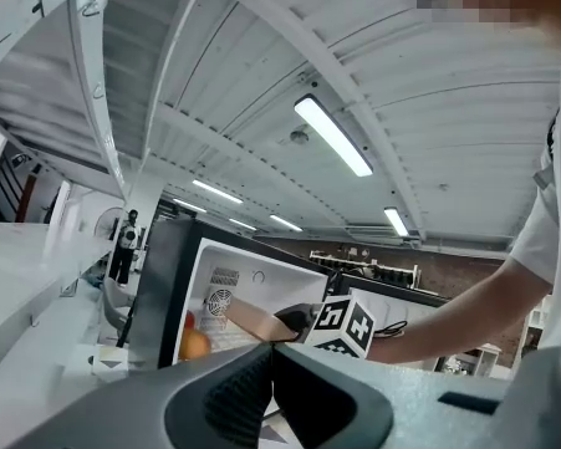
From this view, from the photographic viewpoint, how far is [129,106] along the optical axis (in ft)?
2.633

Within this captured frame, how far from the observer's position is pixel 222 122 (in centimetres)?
245.4

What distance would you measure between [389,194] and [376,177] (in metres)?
0.549

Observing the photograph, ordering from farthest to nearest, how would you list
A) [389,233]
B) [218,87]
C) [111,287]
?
[389,233] → [218,87] → [111,287]

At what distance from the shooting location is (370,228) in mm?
4348

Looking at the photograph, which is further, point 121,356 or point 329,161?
point 329,161

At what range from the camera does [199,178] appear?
13.723ft

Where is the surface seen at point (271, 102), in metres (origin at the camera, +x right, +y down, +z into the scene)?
(-0.080, -1.364, 1.954)

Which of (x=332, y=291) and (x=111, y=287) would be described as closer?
(x=332, y=291)

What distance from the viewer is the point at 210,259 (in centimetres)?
47.7

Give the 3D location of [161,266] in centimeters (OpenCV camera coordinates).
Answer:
(-20.7, 6.9, 28.2)

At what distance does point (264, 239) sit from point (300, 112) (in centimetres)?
419.5

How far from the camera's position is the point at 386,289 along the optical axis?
46.0 centimetres

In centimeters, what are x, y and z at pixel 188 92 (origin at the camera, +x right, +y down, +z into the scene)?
(-107.8, -165.4, 195.3)

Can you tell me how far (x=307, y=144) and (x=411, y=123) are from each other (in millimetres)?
1298

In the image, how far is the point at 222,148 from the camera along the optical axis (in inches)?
113.47

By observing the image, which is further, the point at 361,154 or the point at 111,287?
the point at 361,154

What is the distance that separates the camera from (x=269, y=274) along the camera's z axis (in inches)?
24.56

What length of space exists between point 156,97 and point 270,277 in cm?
101.7

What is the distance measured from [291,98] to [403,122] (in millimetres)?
1160

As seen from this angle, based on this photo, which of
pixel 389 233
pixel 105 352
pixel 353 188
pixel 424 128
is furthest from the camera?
pixel 389 233

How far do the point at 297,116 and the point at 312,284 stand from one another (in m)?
2.114

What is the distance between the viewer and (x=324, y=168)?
2.967 m
